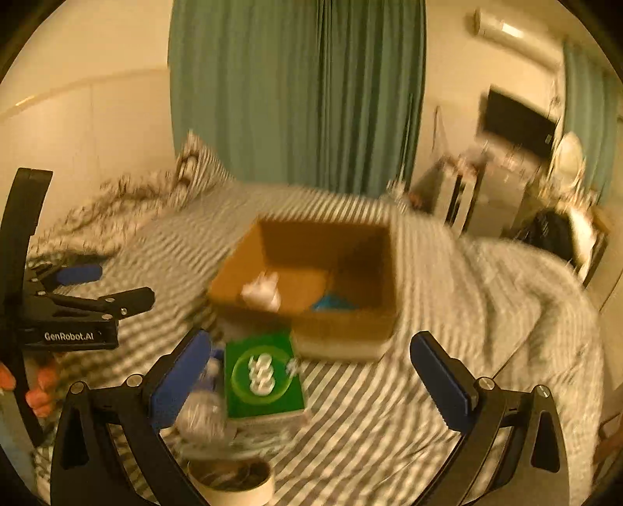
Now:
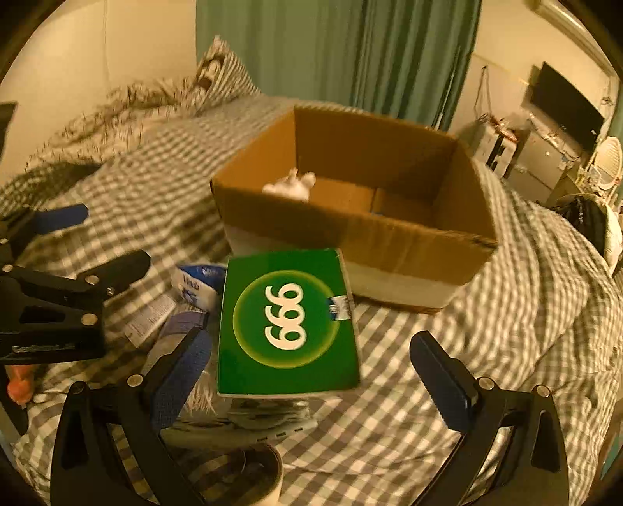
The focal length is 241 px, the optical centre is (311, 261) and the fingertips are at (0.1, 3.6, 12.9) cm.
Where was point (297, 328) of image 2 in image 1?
[269, 380]
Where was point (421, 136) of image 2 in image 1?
[356, 229]
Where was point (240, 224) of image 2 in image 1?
[228, 317]
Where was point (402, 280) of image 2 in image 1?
[339, 345]
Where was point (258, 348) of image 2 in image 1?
[247, 394]
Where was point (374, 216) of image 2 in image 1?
[307, 313]
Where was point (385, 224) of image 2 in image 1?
[313, 318]
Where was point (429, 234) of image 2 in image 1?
[343, 320]
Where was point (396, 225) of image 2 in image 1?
[320, 319]
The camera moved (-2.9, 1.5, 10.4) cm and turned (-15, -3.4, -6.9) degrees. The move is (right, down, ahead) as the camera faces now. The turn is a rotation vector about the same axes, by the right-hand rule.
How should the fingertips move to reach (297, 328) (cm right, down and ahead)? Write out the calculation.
In image 1: (269, 380)
Lens distortion: too large to triangulate
Depth by eye ≈ 12.6 cm
Right of the camera = (x − centre x) × depth / focal length = (297 − 311) × 12.6 / 241 = -0.7 cm
Down from the camera = (y − centre y) × depth / focal length = (328 − 261) × 12.6 / 241 = 3.5 cm
Offset = (right, down, depth) − fingertips = (-0.7, 3.5, 12.6) − (0.1, 3.6, 12.9) = (-0.8, -0.1, -0.3) cm
Would the fingertips close on that exact spot? yes
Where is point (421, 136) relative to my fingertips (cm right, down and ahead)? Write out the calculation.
In image 1: (356, 229)
Lens distortion: too large to triangulate
Depth by eye ≈ 24.3 cm
Right of the camera ≈ 13.4 cm
Down from the camera ≈ -15.3 cm
Offset = (right, down, depth) − fingertips = (13.4, -15.3, 24.3) − (0.1, 3.6, 12.9) = (13.3, -18.9, 11.4) cm
Would the fingertips close on that exact spot? no
